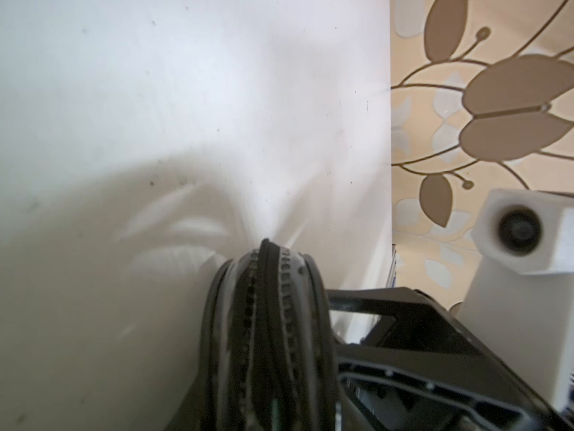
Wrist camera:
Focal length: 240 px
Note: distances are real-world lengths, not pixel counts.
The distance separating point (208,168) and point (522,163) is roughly 556 millimetres.
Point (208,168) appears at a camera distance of 86 millimetres.
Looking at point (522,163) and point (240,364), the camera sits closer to point (240,364).
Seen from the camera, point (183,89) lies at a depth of 74 millimetres.
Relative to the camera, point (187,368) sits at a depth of 84 millimetres.
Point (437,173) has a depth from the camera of 501 millimetres.
